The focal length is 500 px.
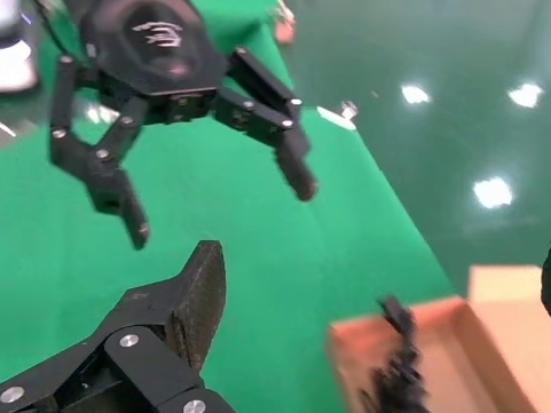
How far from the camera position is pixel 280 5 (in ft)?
4.257

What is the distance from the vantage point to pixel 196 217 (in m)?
0.715

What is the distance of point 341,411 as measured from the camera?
1.707ft

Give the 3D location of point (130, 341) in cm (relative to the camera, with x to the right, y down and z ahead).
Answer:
(-2.8, 2.7, 10.3)

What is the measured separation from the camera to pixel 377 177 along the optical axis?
0.812m

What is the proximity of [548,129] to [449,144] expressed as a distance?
17.81 inches

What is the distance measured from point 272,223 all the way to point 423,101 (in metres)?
1.360

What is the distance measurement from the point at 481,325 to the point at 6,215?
23.93 inches

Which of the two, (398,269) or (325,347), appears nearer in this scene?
(325,347)

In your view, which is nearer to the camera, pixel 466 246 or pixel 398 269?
pixel 398 269

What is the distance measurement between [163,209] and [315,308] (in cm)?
25.7

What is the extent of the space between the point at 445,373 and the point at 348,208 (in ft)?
0.947

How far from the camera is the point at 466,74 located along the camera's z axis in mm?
2052

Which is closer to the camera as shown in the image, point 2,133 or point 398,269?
point 398,269

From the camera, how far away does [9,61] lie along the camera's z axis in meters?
1.787

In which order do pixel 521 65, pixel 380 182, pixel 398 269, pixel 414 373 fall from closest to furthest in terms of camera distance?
pixel 414 373
pixel 398 269
pixel 380 182
pixel 521 65

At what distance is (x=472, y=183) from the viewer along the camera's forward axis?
1.537 m

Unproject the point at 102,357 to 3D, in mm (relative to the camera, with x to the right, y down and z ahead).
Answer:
(-35, 31, 107)

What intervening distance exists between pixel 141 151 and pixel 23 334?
33.8 cm

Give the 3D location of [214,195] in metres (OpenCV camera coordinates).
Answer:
(-0.084, -0.016, 0.754)

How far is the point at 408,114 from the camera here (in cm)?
179.9

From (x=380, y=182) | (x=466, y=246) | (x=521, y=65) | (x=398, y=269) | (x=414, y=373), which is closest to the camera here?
(x=414, y=373)

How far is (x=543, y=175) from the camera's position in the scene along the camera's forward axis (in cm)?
158.5
